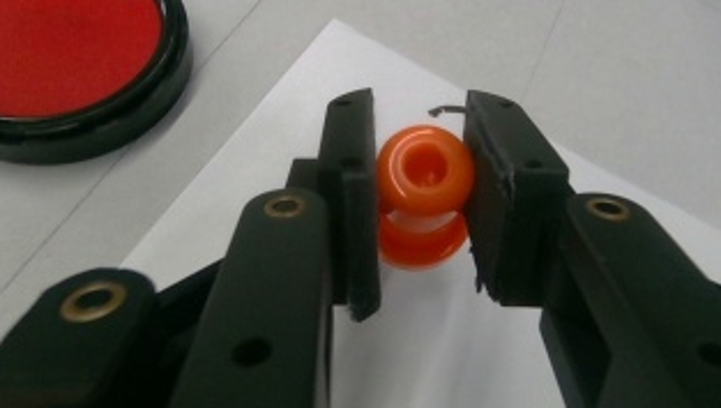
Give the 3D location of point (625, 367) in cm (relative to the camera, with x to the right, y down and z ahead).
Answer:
(2.9, 1.8, 5.4)

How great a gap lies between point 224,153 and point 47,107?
0.043 metres

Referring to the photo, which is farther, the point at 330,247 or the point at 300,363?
the point at 330,247

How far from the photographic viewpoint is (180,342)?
2.54 inches

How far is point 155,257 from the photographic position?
0.126m

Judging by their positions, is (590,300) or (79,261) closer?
(590,300)

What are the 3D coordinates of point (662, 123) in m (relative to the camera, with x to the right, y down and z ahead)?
(0.103, -0.028, 0.165)

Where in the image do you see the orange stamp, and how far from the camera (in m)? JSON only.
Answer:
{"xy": [422, 192], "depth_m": 0.096}

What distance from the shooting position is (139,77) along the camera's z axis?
13.1 cm

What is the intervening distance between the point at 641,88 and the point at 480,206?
11.8 centimetres

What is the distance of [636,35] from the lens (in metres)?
0.181

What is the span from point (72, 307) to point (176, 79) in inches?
3.74

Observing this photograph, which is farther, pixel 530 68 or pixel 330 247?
pixel 530 68

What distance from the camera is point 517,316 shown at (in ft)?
0.430

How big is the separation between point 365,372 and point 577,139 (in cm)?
9.8

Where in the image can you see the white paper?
[680, 247]

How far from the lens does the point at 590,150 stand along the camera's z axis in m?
0.156

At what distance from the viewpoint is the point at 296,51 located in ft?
0.513

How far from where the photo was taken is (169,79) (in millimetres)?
135
